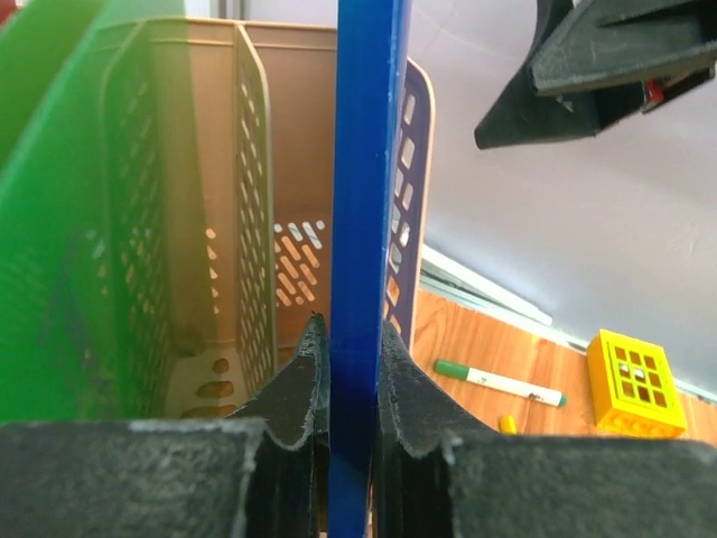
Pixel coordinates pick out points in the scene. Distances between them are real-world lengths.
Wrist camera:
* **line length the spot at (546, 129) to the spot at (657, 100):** 56 mm
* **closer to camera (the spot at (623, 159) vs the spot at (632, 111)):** The spot at (632, 111)
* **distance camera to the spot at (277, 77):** 248 mm
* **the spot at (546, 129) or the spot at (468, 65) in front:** The spot at (546, 129)
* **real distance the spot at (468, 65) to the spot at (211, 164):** 307 mm
